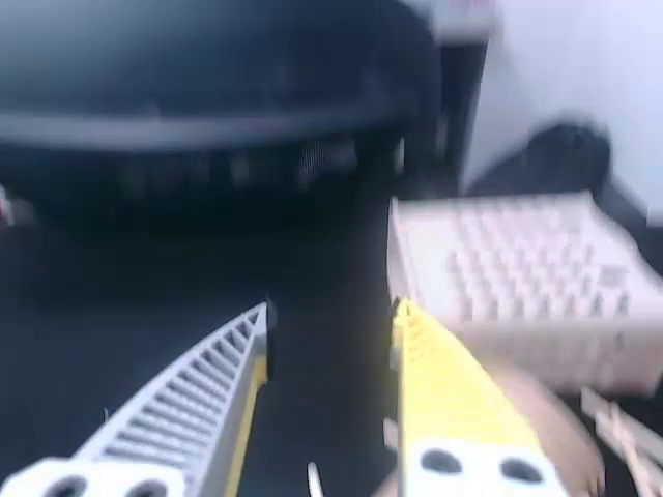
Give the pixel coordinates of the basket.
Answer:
(518, 281)

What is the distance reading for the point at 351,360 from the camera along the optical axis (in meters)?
0.380

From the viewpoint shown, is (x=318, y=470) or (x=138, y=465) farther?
(x=318, y=470)

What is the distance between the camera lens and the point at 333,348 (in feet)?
1.289

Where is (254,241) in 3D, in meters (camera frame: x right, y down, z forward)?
(-0.077, 0.000, 0.551)

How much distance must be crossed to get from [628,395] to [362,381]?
0.613ft

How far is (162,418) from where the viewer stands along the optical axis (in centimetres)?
8.7

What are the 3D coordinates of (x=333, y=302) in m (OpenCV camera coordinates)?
(0.012, 0.058, 0.447)

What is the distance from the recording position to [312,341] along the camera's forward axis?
0.401m

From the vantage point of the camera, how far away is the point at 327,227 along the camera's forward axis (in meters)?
0.574

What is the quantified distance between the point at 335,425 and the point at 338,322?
112 mm

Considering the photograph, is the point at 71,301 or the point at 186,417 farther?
the point at 71,301

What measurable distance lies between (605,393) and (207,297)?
340mm

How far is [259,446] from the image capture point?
0.310 meters

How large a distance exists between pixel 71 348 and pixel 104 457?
0.378 meters

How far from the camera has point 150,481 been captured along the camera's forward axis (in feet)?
0.230

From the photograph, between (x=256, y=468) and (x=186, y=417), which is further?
(x=256, y=468)

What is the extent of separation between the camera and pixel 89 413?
13.63 inches
